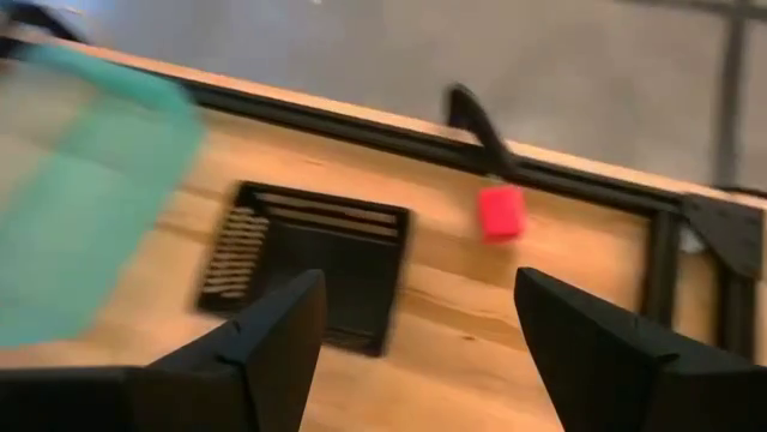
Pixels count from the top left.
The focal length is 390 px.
I need to move sideways to line up with the red charger block seen at (501,202), and the move is 3.2 inches right.
For the fingertips to be even with the red charger block seen at (501,202), the arm must advance 8.2 inches.
